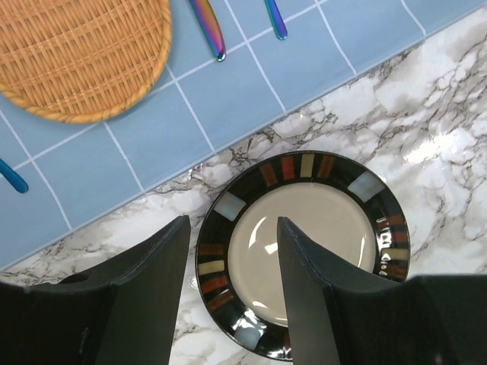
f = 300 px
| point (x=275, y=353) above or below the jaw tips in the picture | below |
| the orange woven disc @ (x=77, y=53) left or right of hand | left |
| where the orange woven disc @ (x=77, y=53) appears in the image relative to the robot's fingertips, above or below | above |
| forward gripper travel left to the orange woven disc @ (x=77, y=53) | 19 cm |
